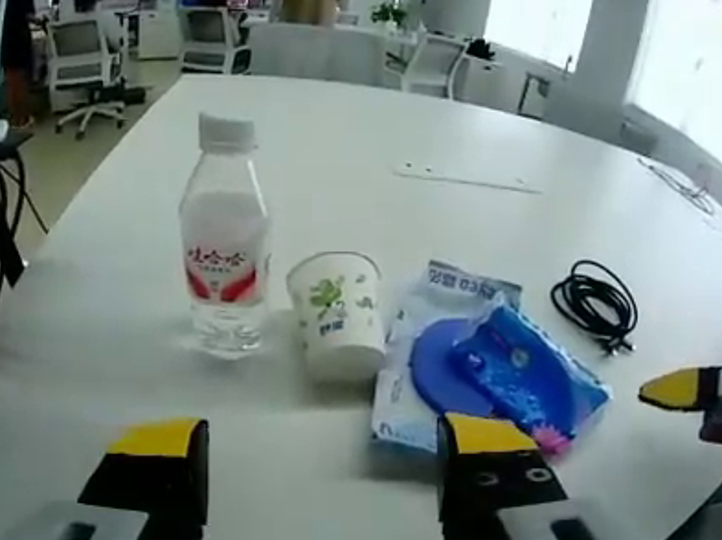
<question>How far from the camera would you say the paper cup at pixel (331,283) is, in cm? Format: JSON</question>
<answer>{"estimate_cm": 26.5}</answer>
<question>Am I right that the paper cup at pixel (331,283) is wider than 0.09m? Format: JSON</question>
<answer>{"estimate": false}</answer>
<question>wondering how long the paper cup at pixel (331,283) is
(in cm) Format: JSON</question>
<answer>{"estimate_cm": 9.1}</answer>
